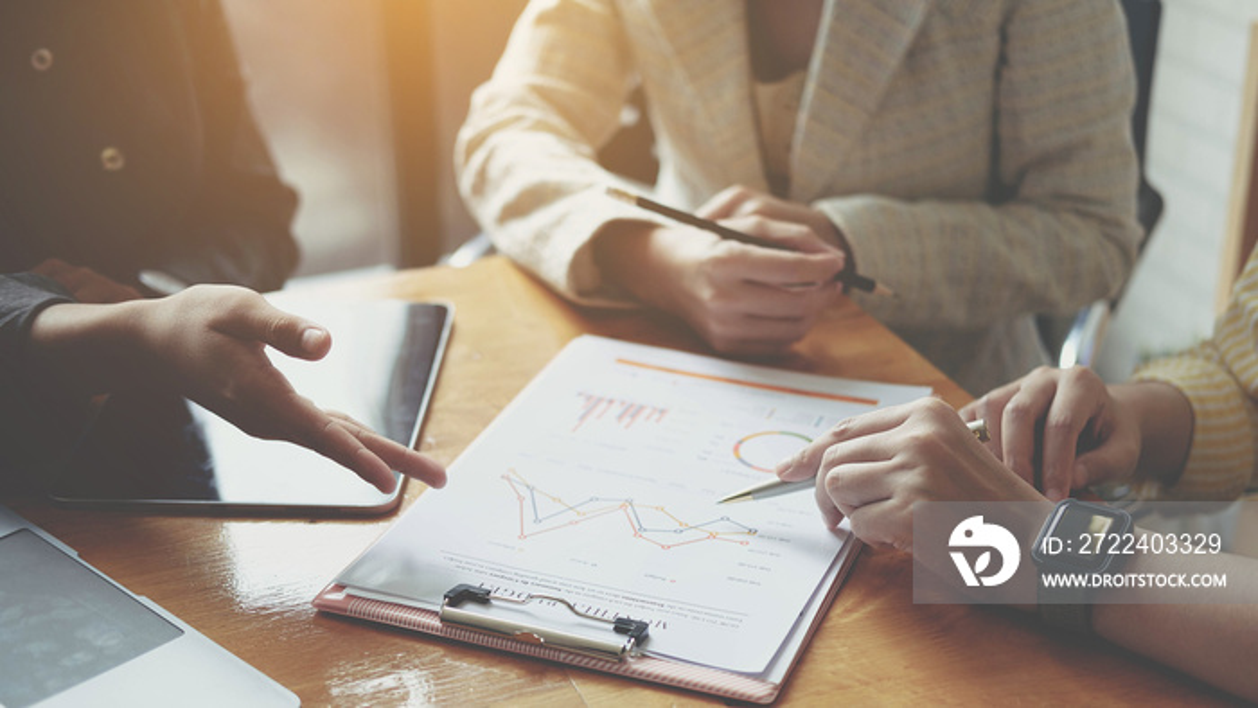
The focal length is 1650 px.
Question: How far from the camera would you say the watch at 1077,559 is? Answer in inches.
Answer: around 29.7 inches

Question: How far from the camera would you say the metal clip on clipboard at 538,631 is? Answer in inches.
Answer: around 28.5 inches

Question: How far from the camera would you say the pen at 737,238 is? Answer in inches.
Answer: around 40.4 inches

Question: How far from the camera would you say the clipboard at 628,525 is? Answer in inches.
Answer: around 31.8 inches

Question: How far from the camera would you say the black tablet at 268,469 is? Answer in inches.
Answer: around 33.8 inches

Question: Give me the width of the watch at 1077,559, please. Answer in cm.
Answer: around 3.9 centimetres

